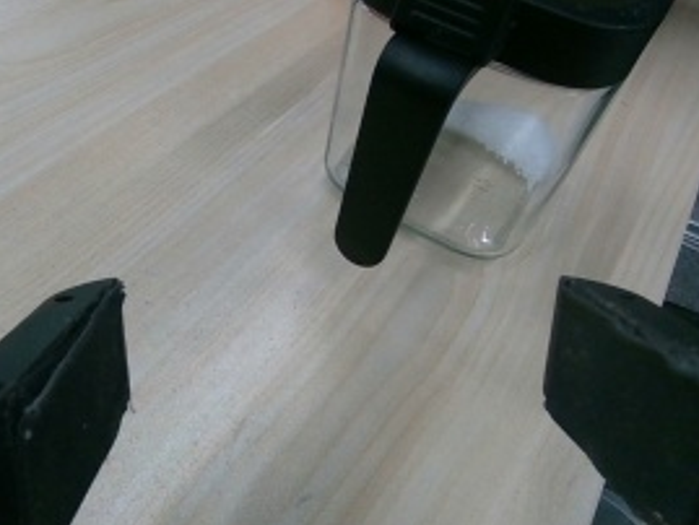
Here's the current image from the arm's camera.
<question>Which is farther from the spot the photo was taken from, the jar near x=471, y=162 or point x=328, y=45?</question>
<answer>point x=328, y=45</answer>
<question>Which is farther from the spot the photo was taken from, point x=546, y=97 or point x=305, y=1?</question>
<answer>point x=305, y=1</answer>
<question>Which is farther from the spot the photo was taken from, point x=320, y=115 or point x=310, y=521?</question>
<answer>point x=320, y=115</answer>
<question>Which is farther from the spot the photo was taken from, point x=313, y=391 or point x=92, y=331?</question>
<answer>point x=313, y=391</answer>
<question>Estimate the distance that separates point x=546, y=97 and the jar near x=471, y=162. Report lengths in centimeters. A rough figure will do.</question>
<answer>3 centimeters</answer>
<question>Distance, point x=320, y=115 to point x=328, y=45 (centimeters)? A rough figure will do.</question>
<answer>5 centimeters</answer>
